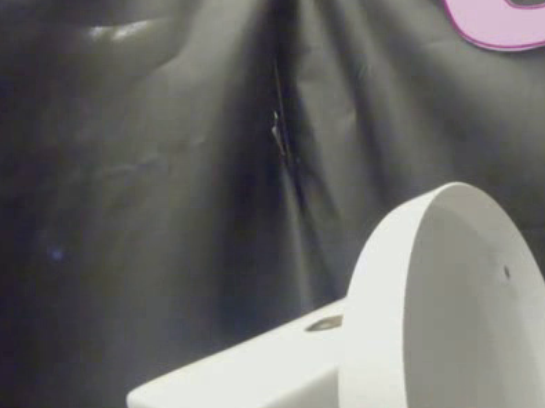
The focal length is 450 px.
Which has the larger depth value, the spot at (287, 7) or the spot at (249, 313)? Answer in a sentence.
The spot at (287, 7) is the more distant one.
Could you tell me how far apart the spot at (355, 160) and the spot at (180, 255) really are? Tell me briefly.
approx 0.340 m
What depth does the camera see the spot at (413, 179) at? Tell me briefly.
Roughly 0.680 m from the viewpoint.
